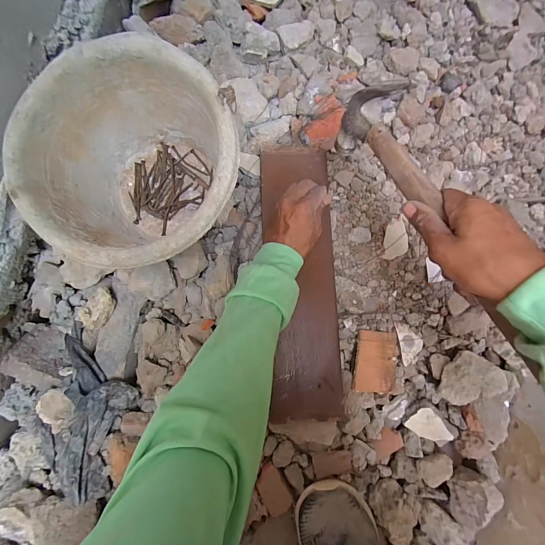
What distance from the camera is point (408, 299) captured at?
494mm

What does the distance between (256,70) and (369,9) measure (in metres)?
0.24

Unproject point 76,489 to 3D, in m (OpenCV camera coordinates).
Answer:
(-0.266, 0.295, 0.413)

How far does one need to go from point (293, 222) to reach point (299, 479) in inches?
14.68

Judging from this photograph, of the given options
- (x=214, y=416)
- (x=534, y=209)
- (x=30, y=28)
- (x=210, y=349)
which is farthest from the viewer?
(x=534, y=209)

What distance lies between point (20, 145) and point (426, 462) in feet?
2.21

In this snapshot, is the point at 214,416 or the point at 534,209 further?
the point at 534,209

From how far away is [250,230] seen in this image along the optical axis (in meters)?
0.48

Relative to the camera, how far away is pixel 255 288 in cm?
35.4

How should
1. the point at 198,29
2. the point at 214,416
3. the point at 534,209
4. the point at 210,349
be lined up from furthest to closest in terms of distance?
the point at 198,29
the point at 534,209
the point at 210,349
the point at 214,416

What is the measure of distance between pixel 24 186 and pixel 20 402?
0.32m

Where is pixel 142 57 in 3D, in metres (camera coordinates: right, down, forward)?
(-0.142, -0.234, 0.318)

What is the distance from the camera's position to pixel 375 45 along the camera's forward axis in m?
0.53

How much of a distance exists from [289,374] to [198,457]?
0.24 meters

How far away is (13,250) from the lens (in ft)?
1.38

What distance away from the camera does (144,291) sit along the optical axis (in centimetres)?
46.5

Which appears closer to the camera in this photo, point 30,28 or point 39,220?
point 39,220

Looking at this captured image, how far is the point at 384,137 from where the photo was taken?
0.31m

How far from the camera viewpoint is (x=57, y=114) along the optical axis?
345mm

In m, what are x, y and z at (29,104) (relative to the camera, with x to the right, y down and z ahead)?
(-0.265, -0.183, 0.318)

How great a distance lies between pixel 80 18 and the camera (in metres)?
0.44

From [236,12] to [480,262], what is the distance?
611 millimetres

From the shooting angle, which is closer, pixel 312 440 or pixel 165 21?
pixel 312 440
